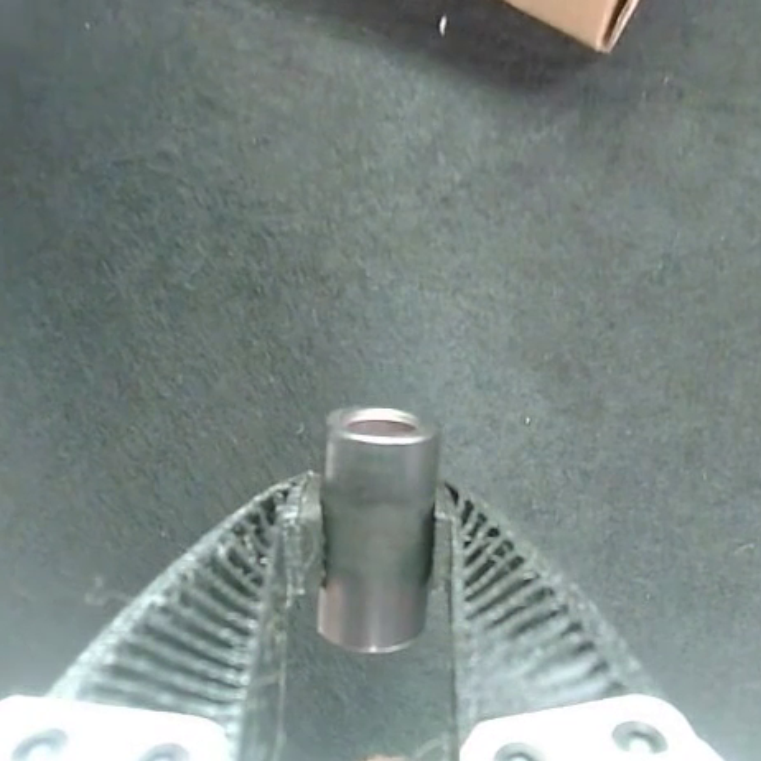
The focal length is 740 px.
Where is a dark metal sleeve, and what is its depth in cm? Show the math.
Pixel: (381, 529)
Endpoints: (370, 650), (384, 408)
Apparent size = sqrt((384 - 370)^2 + (650 - 408)^2) = 242 px
Physical size ≈ 4.1 cm
Depth = focal length * physical size / apparent size = 740 * 4.1 / 242 = 12.5 cm
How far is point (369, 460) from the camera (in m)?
0.118
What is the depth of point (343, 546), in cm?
12.3
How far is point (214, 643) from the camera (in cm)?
9.2
